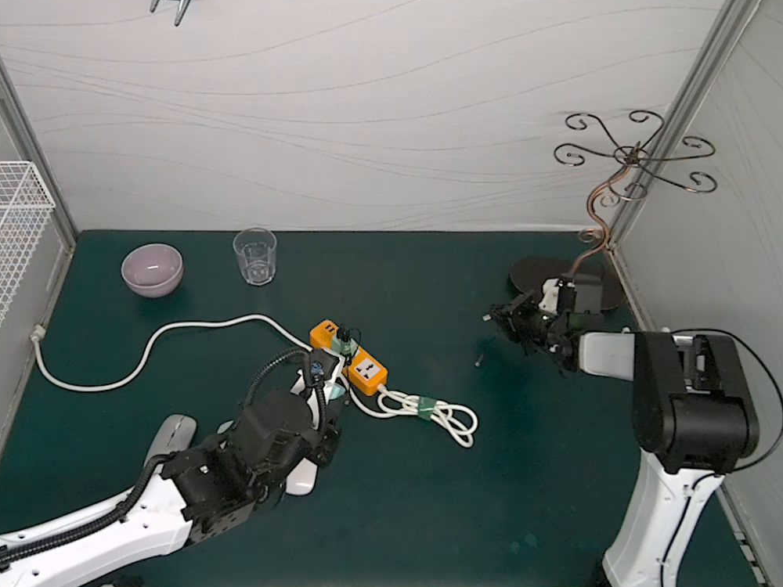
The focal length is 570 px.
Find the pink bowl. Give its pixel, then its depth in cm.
(152, 270), 113.0 cm
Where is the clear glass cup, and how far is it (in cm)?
(255, 248), 115.9 cm
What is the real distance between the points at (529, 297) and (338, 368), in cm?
43.3
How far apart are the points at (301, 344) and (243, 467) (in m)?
0.471
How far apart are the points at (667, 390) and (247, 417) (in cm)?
41.7
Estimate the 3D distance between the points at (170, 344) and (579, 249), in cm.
77.8
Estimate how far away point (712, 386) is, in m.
0.604
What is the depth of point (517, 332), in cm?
95.8
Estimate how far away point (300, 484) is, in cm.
88.8
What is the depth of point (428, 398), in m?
0.964
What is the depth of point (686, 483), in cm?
57.9
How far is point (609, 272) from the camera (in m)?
1.184
